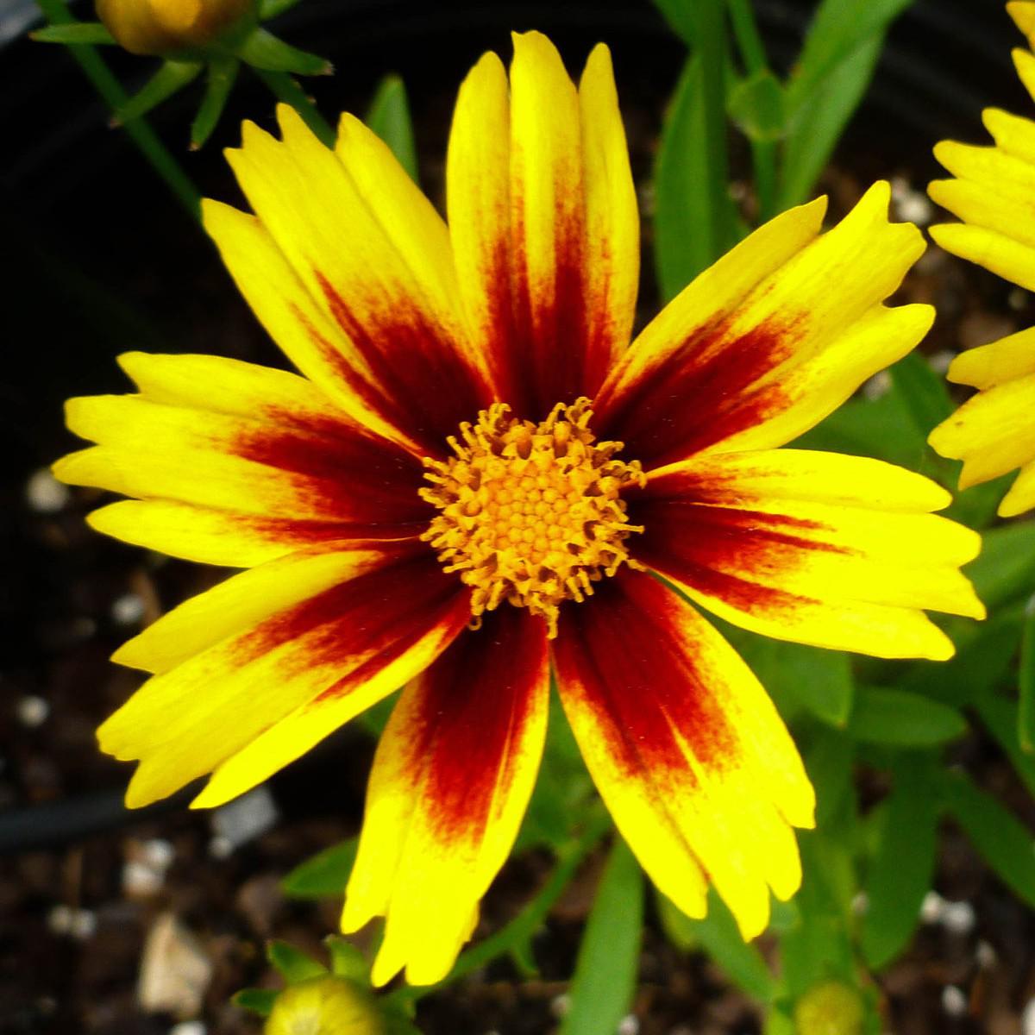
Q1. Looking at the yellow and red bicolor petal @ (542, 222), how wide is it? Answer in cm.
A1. 1 cm

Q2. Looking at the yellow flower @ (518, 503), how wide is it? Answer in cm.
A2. 5 cm

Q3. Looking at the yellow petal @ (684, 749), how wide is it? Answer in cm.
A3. 1 cm

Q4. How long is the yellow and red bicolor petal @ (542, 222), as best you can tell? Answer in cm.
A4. 2 cm

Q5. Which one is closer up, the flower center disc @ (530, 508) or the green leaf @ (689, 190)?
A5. the flower center disc

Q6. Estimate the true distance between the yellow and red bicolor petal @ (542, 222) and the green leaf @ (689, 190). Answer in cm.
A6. 4 cm

